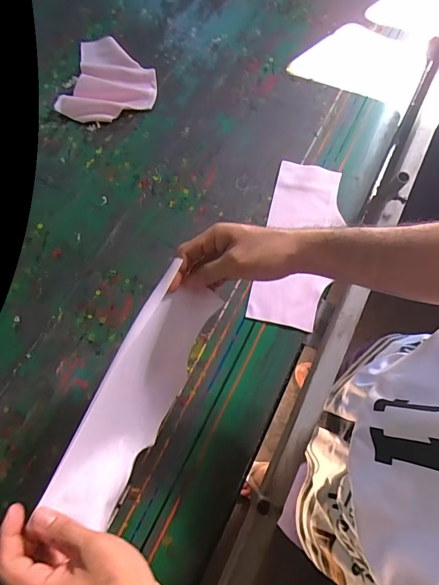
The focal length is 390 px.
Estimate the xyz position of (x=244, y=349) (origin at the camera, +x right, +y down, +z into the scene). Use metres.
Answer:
(0.036, 0.081, 0.560)

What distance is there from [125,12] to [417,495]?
0.911m

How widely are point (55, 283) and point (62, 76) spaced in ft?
1.343

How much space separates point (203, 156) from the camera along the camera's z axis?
67.0 cm

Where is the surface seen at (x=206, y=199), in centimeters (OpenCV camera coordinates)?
(-2.2, -14.9, 62.9)

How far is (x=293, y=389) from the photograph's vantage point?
4.508ft

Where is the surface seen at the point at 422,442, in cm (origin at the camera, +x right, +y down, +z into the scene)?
(16.0, 11.8, 30.8)

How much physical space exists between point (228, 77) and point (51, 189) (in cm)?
37.2

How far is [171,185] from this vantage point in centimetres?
64.4

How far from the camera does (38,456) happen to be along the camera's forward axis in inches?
19.54

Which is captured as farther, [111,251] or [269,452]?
[269,452]

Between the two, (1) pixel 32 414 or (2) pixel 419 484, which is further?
(1) pixel 32 414

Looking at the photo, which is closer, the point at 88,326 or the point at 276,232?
the point at 276,232

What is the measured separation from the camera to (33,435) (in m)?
0.507

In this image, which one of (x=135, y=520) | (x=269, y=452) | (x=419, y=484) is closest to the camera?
(x=419, y=484)

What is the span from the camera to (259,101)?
27.81 inches

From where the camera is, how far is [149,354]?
43.9cm

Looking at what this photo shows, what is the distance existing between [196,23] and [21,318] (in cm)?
64.4

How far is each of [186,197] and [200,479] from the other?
418mm

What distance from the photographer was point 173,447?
0.505 m

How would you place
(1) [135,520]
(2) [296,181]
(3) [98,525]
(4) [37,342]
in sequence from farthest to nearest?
(2) [296,181] → (4) [37,342] → (1) [135,520] → (3) [98,525]

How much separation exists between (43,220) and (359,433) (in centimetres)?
54.0

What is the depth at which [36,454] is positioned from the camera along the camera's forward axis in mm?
497
